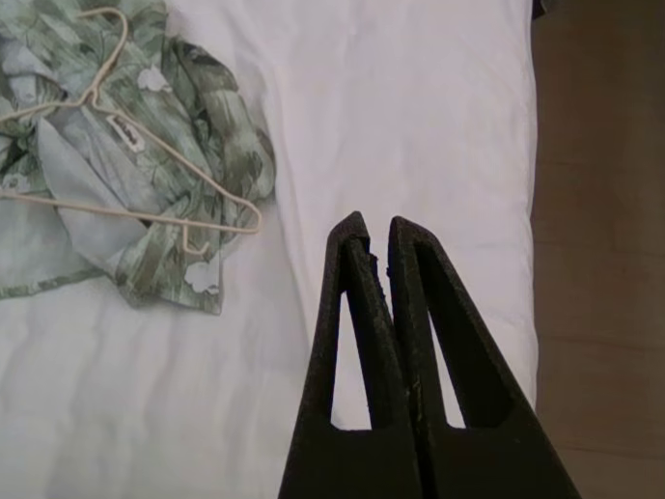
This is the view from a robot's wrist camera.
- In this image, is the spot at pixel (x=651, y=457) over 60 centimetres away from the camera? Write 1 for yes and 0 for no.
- 1
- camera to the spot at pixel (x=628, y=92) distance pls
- 142.2 centimetres
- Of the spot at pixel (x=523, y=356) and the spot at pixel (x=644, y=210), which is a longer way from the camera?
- the spot at pixel (x=644, y=210)
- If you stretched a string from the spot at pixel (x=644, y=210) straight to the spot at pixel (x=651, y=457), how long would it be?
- 50.2 centimetres
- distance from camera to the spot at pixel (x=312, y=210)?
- 57.1 centimetres
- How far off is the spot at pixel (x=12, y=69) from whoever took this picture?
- 60.0 centimetres
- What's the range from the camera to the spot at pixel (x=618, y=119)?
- 138.8 centimetres
